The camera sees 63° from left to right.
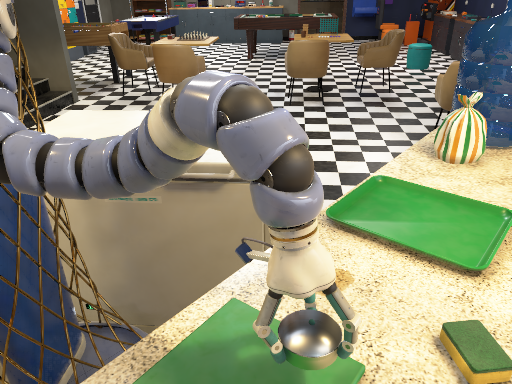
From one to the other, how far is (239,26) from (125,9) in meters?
4.917

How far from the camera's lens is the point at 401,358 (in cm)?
64.6

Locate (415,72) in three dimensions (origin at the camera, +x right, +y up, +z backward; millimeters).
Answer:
(2809, 2104, -7306)

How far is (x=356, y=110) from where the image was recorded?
17.122 feet

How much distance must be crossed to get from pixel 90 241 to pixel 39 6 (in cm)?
488.6

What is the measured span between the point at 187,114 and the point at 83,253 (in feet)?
4.557

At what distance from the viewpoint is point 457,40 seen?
8.198 meters

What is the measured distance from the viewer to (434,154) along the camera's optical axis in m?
1.398

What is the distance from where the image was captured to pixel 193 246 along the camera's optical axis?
161.9cm

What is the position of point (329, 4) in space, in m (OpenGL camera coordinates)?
(2.424, 6.184, -13.683)

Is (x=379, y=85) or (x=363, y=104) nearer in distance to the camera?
(x=363, y=104)

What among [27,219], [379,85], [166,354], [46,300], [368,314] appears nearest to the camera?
[166,354]

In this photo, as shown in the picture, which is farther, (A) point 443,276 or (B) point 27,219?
(B) point 27,219

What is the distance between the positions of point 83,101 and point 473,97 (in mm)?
5623

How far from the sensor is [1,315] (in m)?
1.187

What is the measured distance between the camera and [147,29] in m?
9.149

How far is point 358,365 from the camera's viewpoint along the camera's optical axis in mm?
616

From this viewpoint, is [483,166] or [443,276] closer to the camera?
[443,276]

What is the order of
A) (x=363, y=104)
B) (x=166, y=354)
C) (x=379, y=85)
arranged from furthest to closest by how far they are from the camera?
(x=379, y=85), (x=363, y=104), (x=166, y=354)

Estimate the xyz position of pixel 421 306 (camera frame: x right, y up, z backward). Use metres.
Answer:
(0.298, -0.206, -0.748)

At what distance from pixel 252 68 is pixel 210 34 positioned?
12.979 feet

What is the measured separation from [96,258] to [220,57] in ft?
26.757

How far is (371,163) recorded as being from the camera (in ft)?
12.118
